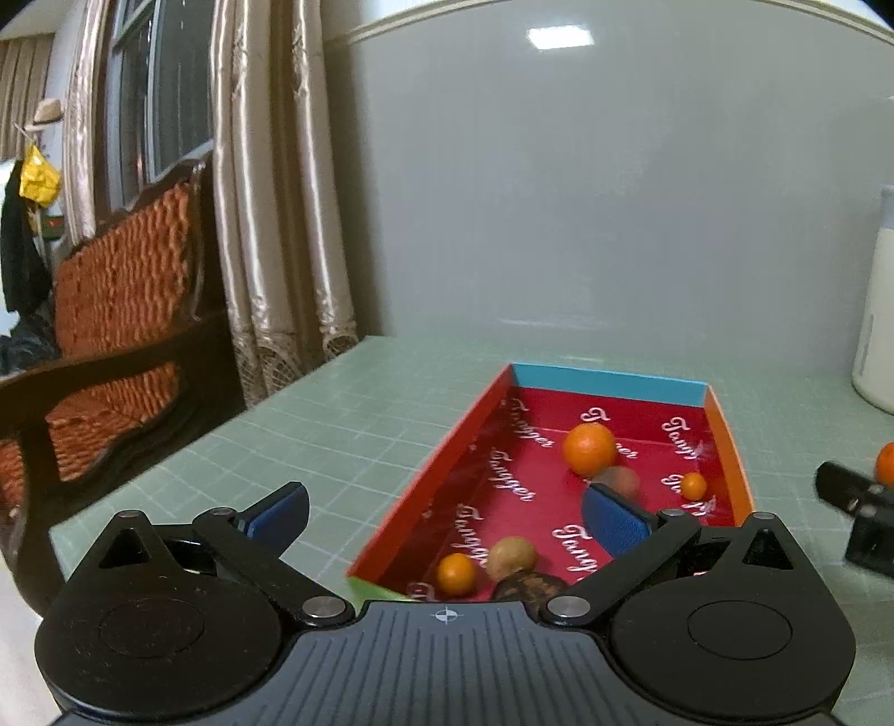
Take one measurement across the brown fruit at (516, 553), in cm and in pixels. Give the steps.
True span ≈ 2.6 cm
Endpoints: (485, 565), (534, 547)
Span in the image = √((534 - 485)² + (565 - 547)²) = 52 px
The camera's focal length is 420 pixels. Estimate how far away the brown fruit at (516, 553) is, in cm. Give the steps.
Distance = focal length × true span / span in the image = 420 × 2.6 / 52 = 21.0 cm
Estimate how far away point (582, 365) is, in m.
0.489
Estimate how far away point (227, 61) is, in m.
0.458
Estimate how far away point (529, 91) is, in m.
0.458
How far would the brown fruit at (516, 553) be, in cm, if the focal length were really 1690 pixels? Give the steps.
Distance = focal length × true span / span in the image = 1690 × 2.6 / 52 = 84.5 cm
